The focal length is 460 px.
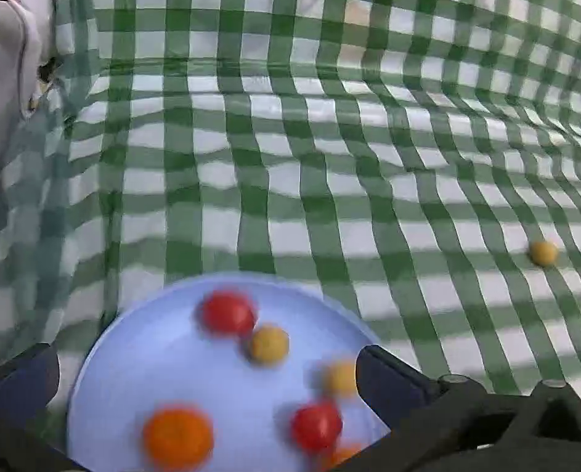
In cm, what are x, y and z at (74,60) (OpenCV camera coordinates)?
(-20.6, -17.5, 39.1)

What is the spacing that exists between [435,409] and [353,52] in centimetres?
51.2

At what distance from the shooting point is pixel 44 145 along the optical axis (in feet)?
1.076

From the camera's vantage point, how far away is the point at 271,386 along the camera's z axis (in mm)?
266

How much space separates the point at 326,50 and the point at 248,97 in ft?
0.423

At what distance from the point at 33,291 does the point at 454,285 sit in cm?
31.6

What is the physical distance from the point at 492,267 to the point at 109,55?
44.0 cm

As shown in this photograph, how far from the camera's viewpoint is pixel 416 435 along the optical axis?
76 mm

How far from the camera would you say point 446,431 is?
0.077 m

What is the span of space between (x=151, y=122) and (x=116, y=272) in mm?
179

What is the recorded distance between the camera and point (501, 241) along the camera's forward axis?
41.3 cm

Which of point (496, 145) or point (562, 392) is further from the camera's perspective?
point (496, 145)

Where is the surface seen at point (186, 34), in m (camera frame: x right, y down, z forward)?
(-0.108, -0.223, 0.462)

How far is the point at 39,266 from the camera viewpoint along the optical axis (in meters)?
0.259

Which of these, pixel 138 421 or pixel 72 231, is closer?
pixel 138 421

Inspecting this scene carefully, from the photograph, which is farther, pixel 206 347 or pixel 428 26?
pixel 428 26

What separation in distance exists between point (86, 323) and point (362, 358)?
17.8 centimetres

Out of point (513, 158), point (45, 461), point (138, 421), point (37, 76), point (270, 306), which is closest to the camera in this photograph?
point (45, 461)

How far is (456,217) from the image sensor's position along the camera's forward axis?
419 mm

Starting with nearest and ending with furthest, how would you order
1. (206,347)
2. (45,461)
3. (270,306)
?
(45,461)
(206,347)
(270,306)

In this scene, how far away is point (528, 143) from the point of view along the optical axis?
1.751 feet

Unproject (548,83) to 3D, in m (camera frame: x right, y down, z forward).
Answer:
(0.408, -0.228, 0.600)

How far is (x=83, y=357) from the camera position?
230 millimetres
